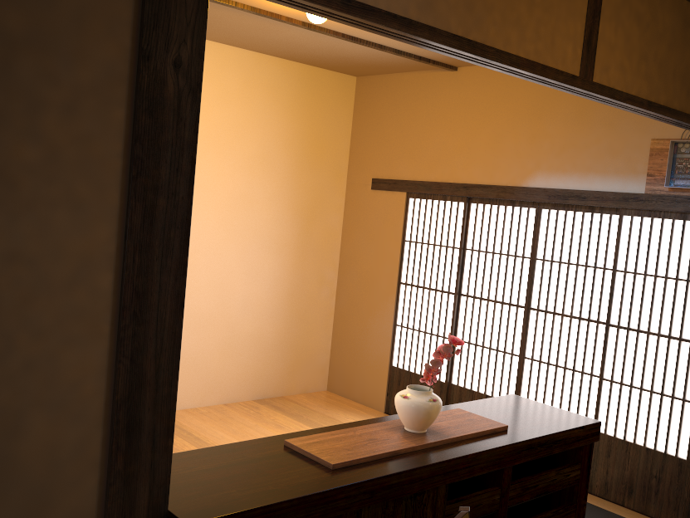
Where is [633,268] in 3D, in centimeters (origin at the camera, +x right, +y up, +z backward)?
(266, -9, -689)

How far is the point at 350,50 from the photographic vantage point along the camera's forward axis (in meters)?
5.82

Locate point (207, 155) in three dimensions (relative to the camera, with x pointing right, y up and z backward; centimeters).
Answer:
(-113, 85, -604)

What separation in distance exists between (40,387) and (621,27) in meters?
2.88

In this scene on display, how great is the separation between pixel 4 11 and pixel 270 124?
191 inches

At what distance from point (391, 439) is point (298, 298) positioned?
13.6ft

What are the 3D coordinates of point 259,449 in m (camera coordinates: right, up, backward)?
(-0.30, -0.67, -2.60)

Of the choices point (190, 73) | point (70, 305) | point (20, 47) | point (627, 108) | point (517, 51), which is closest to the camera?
point (20, 47)

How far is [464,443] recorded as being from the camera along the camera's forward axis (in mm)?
2902

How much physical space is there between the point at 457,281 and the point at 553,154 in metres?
1.30

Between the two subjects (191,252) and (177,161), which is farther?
(191,252)

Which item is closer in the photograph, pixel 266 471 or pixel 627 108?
pixel 266 471

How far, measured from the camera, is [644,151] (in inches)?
195

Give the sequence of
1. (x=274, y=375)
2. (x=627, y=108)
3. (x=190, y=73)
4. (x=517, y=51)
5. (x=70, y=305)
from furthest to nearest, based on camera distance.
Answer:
(x=274, y=375)
(x=627, y=108)
(x=517, y=51)
(x=190, y=73)
(x=70, y=305)

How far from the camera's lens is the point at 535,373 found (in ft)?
25.2

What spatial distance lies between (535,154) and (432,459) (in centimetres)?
345

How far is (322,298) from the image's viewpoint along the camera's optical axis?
709 centimetres

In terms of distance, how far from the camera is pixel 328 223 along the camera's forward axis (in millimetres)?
7021

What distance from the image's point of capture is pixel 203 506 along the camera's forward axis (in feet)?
6.84

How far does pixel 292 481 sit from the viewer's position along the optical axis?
2343 millimetres

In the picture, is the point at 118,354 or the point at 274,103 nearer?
the point at 118,354

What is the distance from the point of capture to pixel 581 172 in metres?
5.29

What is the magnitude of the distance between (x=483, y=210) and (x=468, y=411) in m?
2.86
